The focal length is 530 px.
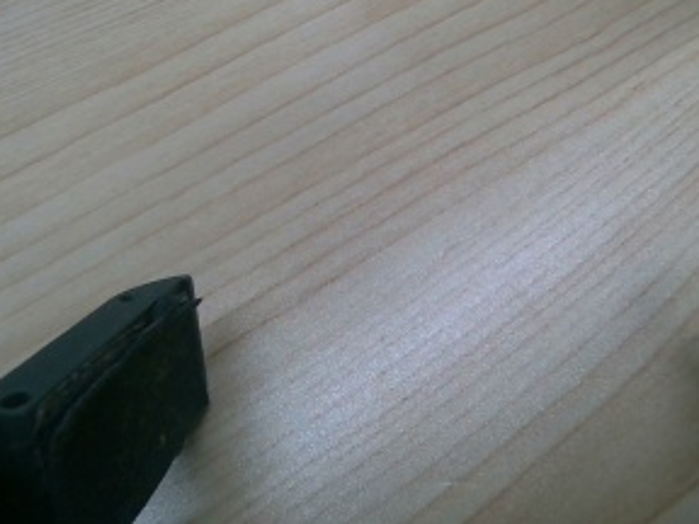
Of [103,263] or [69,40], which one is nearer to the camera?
[103,263]

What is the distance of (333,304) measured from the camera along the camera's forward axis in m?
0.103

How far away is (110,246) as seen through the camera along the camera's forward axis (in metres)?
0.113

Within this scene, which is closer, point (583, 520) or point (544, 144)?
point (583, 520)

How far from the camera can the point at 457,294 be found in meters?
0.101

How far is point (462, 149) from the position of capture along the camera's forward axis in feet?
0.377

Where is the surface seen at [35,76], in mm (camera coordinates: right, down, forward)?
(-75, -45, 135)

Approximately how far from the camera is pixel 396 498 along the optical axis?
8.8 centimetres

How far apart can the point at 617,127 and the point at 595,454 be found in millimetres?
72

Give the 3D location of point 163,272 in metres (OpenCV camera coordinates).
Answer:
(-0.037, 0.002, 0.110)

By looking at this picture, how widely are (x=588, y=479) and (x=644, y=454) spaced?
11mm

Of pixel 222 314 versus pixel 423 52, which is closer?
pixel 222 314

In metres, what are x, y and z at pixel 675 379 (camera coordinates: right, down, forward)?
(0.059, 0.022, 0.090)

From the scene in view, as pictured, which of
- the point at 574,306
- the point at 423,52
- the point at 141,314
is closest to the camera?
the point at 141,314

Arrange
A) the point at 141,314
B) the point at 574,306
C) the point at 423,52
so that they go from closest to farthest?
the point at 141,314 → the point at 574,306 → the point at 423,52

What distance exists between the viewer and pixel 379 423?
93mm

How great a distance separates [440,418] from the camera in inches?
3.63

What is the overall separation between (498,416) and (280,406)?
0.039 meters

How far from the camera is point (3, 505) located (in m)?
0.057

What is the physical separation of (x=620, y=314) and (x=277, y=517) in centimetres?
7.2

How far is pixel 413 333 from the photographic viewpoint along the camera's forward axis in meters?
0.099

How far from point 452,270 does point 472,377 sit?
0.84 inches
